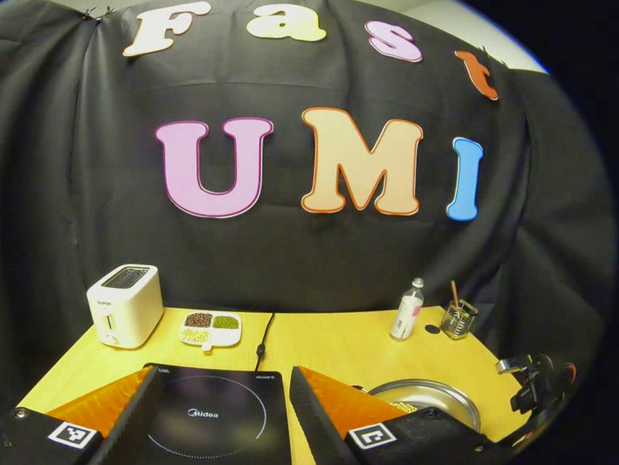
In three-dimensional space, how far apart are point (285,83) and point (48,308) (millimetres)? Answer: approx. 954 millimetres
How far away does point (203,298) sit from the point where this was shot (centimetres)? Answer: approx. 66.4 centimetres
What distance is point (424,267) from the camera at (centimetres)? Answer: approx. 80.9 centimetres
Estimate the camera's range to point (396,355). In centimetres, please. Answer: approx. 56.0 centimetres
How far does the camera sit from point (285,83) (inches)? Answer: approx. 22.4 inches
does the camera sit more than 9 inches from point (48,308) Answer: yep
